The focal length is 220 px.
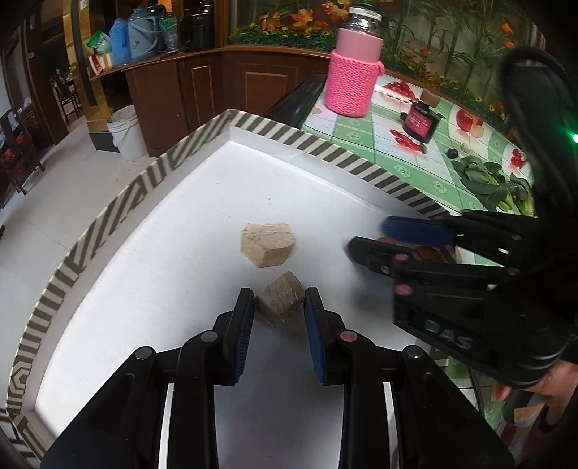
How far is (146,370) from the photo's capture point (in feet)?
0.18

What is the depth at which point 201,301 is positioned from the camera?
123mm

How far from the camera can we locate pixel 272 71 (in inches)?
35.86

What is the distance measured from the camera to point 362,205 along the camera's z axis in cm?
18.2

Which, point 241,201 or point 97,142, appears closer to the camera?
point 241,201

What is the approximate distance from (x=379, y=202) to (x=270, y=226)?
10.4 cm

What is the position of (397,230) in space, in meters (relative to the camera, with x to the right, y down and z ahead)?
(0.088, -0.005, 0.149)

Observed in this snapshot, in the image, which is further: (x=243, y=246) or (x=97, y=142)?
(x=97, y=142)

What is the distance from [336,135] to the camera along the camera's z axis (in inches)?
10.42

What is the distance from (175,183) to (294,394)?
0.17 metres

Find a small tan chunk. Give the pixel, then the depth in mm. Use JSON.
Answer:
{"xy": [280, 302], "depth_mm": 109}

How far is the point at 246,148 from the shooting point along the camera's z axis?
0.651ft

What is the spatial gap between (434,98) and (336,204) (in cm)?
27.7

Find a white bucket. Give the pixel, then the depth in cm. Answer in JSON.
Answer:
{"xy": [126, 131], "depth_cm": 116.1}

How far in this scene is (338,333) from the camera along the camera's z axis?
7.8cm

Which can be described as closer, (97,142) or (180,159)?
(180,159)

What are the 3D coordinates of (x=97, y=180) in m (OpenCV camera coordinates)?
(-1.350, -0.418, 1.216)

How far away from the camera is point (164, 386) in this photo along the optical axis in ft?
0.20

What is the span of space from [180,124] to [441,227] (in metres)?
1.39

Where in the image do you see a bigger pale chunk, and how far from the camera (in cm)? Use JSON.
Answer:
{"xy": [268, 244], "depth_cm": 12.8}
